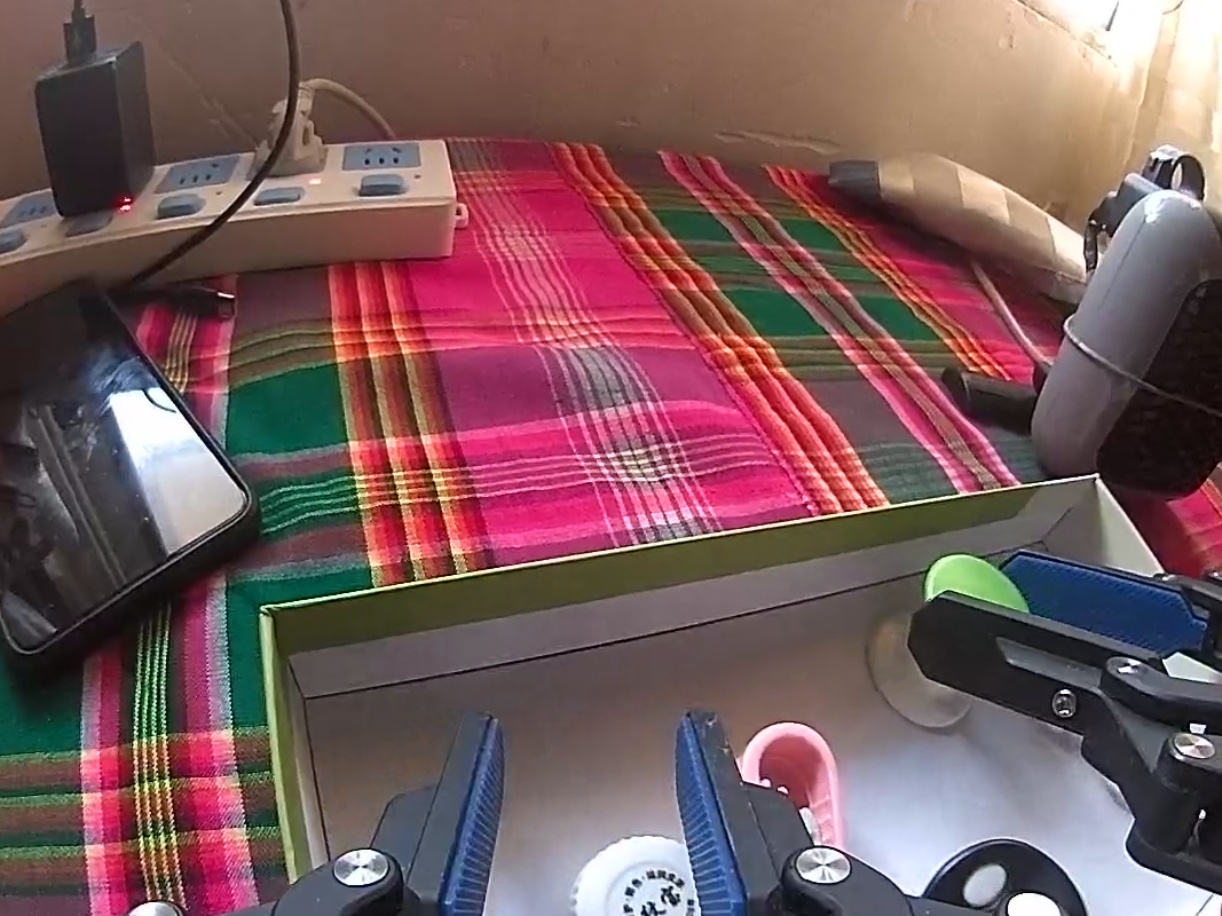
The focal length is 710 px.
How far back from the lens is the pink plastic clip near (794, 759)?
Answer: about 5.3 in
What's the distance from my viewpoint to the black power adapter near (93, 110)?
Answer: about 7.0 in
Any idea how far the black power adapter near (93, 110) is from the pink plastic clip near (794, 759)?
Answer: about 12.3 in
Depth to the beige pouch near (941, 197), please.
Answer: about 13.8 in
